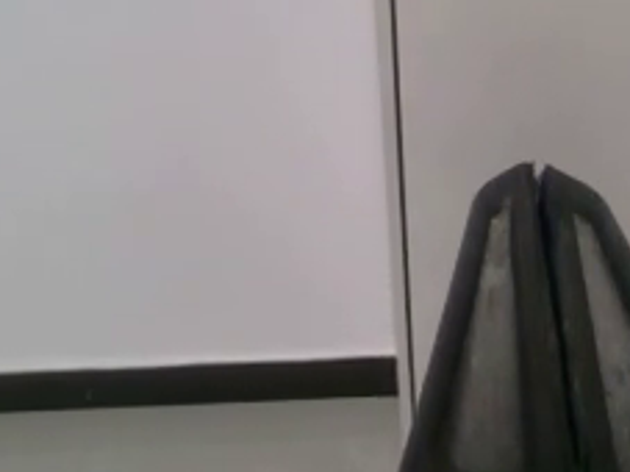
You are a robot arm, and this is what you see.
From the lens, the closed door at (x=592, y=115) is about 58 cm away.
Of pixel (x=542, y=1) and pixel (x=312, y=131), the one sitting further away is pixel (x=312, y=131).
distance from pixel (x=62, y=256) to the closed door at (x=592, y=115) is roughly 70 cm
The estimated depth of pixel (x=298, y=87) from the camera is 92 cm.
The camera depth at pixel (x=131, y=190) is 103 cm.
Pixel (x=62, y=256) appears at a camera distance of 110 cm.
